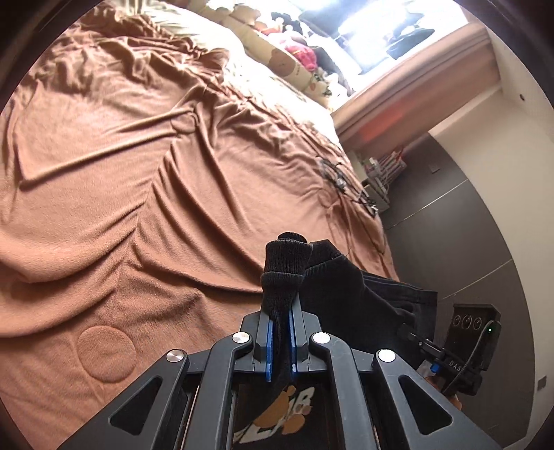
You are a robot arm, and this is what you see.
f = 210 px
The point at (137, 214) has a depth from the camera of 19.8 cm.
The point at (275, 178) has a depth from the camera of 43.0 cm.
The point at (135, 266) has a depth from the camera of 17.3 cm.
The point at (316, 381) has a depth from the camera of 6.6 cm.
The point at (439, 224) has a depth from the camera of 125.3 cm.
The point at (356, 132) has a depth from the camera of 139.6 cm.
